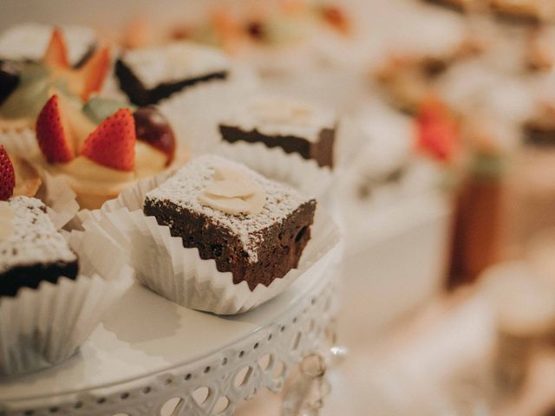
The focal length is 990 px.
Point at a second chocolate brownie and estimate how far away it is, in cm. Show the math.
Location: (284, 127)
Edges: (220, 121), (335, 137)
Apparent size = √((335 - 220)² + (137 - 121)²) = 116 px
Actual size ≈ 3.9 cm
Depth = focal length · actual size / apparent size = 990 · 3.9 / 116 = 33.3 cm
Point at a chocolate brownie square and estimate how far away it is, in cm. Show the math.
Location: (231, 226)
Edges: (159, 186), (303, 247)
Apparent size = √((303 - 159)² + (247 - 186)²) = 156 px
Actual size ≈ 4.4 cm
Depth = focal length · actual size / apparent size = 990 · 4.4 / 156 = 27.9 cm
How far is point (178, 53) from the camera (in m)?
0.389
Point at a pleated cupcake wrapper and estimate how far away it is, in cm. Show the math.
Location: (187, 263)
Edges: (85, 230), (321, 272)
Apparent size = √((321 - 85)² + (272 - 230)²) = 240 px
Actual size ≈ 6.5 cm
Depth = focal length · actual size / apparent size = 990 · 6.5 / 240 = 26.8 cm
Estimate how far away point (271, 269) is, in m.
0.281
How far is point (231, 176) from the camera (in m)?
0.284
